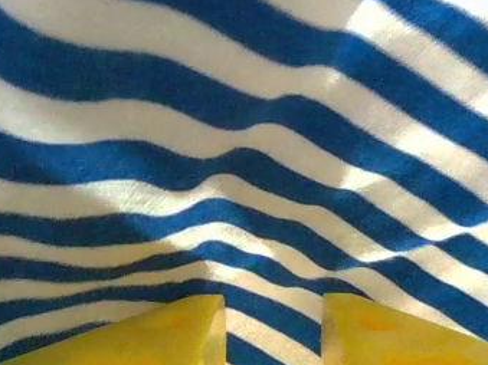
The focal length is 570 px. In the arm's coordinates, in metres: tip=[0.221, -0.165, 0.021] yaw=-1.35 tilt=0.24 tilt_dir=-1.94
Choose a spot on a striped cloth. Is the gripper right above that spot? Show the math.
Striped cloth: pixel (272, 39)
Spot straight below the gripper: (270, 314)
Gap right in the picture ≈ 0.000 m
Gap up in the picture ≈ 0.051 m
Picture right, in the arm's axes = (cos(yaw), sin(yaw)) = (cos(-1.35), sin(-1.35)) = (0.219, -0.976)
Picture up, in the arm's axes = (-sin(yaw), cos(yaw)) = (0.976, 0.219)
Move = gap right * picture right + gap up * picture up = 0.000 * (0.219, -0.976) + 0.051 * (0.976, 0.219) = (0.050, 0.011) m
Target = tip + move = (0.221, -0.165) + (0.050, 0.011) = (0.271, -0.154) m
Distance to move = sqrt(0.050^2 + 0.011^2) = 0.051 m
Lined up (within 0.02 m)? 0.051 >= 0.02, so no
